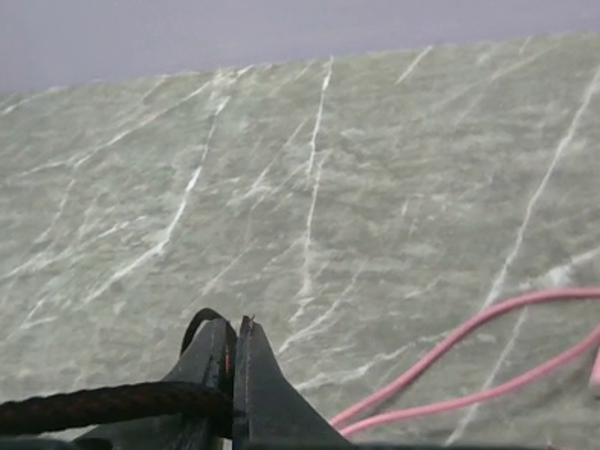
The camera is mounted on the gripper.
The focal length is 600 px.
Okay, how far behind pixel <402, 345> does pixel <310, 167> sit?
=> 142 millimetres.
Okay, how far behind pixel <361, 336> does pixel <63, 113> sit?
=> 325 millimetres.
Looking at this photo, what's the depth of pixel <533, 325>?
=> 315 millimetres.
Give the depth of pixel <359, 379> relative to the camera.
=> 316 millimetres.
